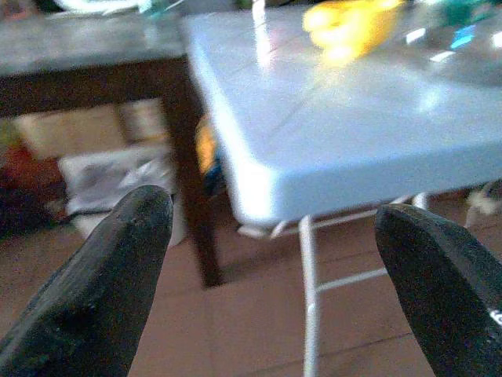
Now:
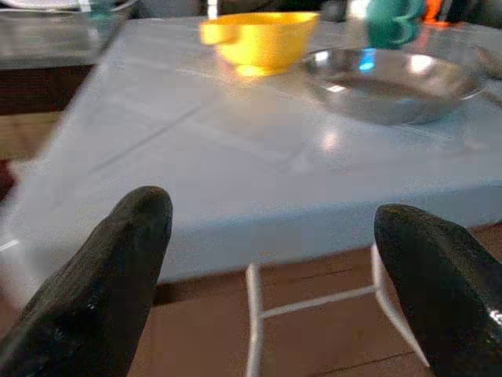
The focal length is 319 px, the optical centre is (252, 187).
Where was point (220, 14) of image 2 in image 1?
[265, 7]
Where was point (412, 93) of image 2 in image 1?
out of view
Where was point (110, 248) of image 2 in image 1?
on the gripper
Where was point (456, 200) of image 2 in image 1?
out of view
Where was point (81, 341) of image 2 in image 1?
on the gripper
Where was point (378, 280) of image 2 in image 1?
hidden
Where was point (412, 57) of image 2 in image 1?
[492, 31]
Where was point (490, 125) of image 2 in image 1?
out of view
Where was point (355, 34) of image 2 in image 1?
[427, 16]
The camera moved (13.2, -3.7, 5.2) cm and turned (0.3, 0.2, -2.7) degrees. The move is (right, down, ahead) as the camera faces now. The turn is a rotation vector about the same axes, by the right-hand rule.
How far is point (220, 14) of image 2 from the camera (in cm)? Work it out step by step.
Match in image 1: (265, 7)
Lens distortion: small
Corrected for the turn = (265, 7) rotated by (-0.3, -0.2, 2.7) degrees = (272, 10)
Disparity in x = 272 - 220 = 52 px
Pixels from centre = 272 - 252 = 20 px
Depth = (focal length * move right - pixels from centre * move ahead) / disparity = (319 * 13.2 - 20 * 5.2) / 52 = (4210.8 - 104) / 52 = 4106.8 / 52 = 79.0 cm
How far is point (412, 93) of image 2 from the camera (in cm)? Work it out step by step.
Match in image 1: out of view, so can't triangulate
Depth by eye ≈ 31.4 cm
